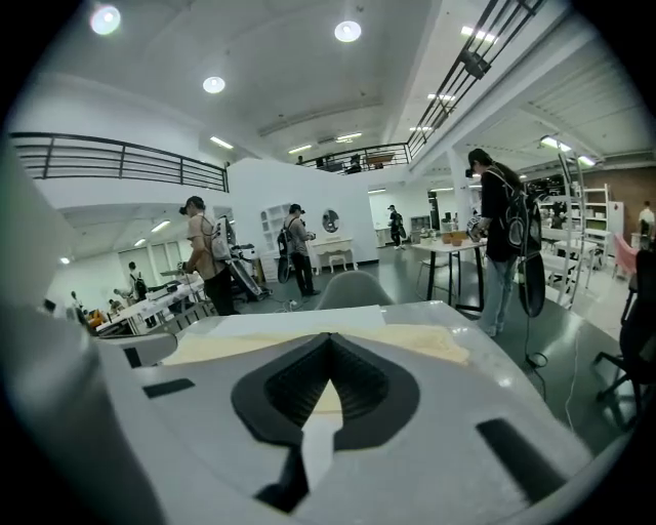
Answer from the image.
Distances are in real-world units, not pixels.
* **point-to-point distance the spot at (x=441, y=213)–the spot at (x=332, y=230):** 5.42 metres
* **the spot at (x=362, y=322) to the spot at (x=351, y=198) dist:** 3.63 metres
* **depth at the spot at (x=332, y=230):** 3.86 metres
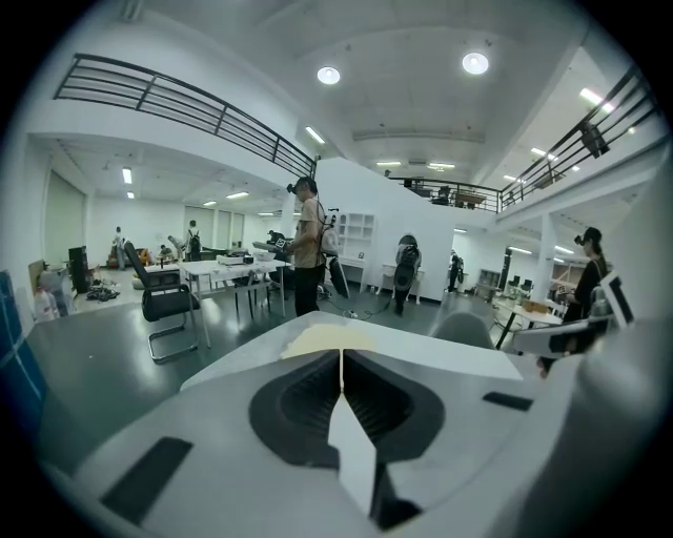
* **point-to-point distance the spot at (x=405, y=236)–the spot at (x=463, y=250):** 3.15 metres
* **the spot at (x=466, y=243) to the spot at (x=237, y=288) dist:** 6.68 metres
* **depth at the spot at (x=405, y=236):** 3.61 metres
